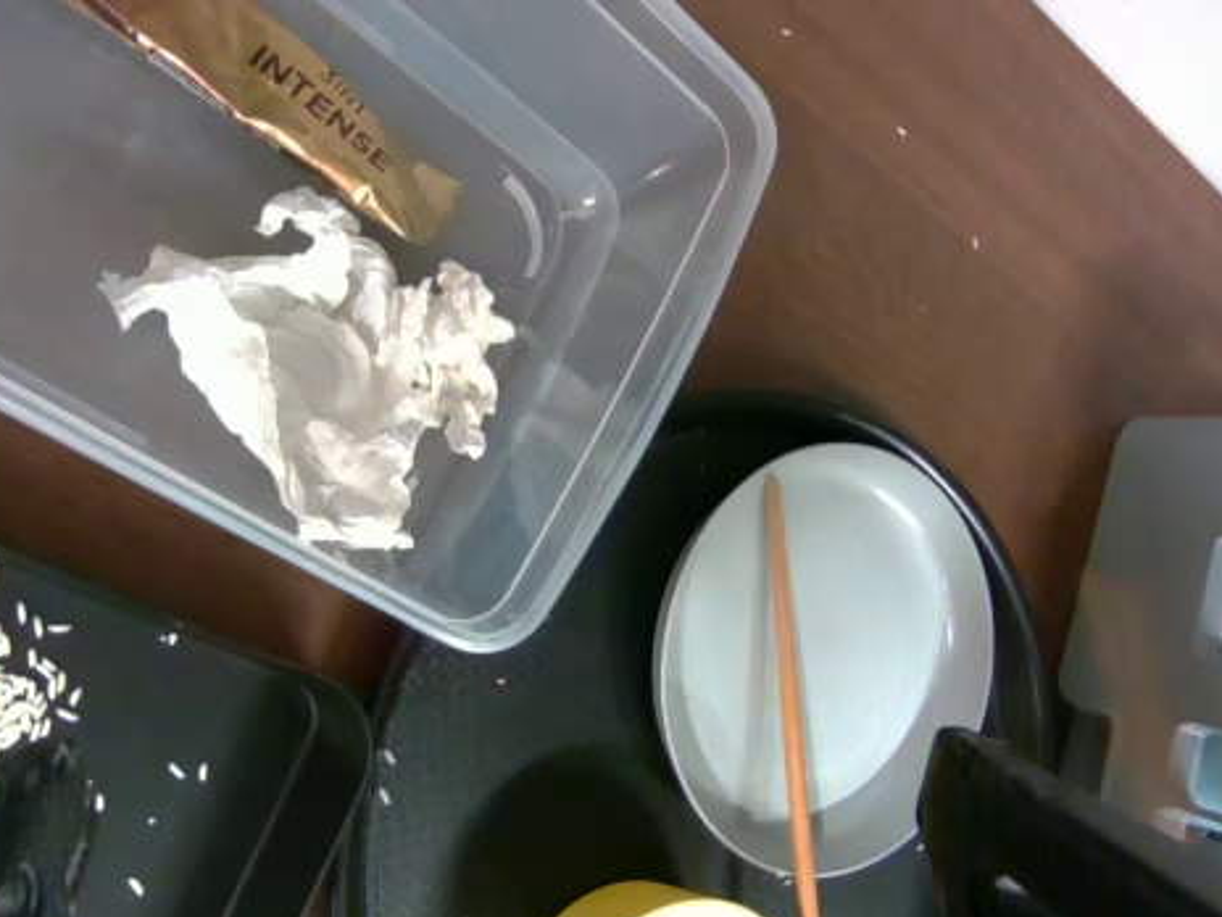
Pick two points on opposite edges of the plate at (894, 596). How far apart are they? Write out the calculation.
Physical span ≈ 18.6 cm
Opposite edges: (715, 830), (928, 479)
Span in pixels = √((928 − 715)² + (830 − 479)²) = 411 px
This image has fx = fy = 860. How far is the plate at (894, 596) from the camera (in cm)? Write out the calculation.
Distance from the camera = focal length × physical span / span in pixels = 860 × 18.6 / 411 = 38.9 cm
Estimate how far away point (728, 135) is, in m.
0.261
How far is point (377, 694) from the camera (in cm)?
30.7
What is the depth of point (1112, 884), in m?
0.066
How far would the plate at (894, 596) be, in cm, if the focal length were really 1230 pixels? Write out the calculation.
Distance from the camera = focal length × physical span / span in pixels = 1230 × 18.6 / 411 = 55.7 cm
